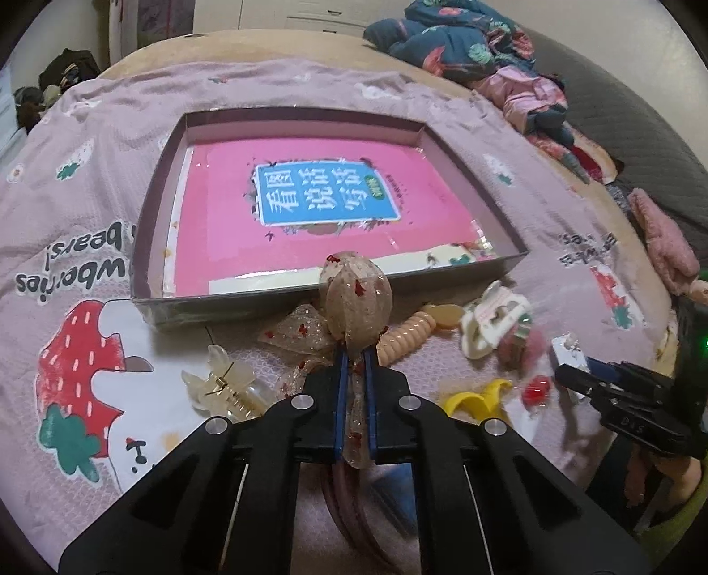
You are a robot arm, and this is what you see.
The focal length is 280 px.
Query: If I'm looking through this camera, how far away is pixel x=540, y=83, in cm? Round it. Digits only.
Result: 57
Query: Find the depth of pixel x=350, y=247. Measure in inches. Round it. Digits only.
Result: 8
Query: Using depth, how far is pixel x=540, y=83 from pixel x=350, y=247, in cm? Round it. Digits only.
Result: 98
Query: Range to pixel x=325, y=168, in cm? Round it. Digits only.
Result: 25
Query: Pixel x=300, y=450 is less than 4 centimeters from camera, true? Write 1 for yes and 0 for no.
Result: 0
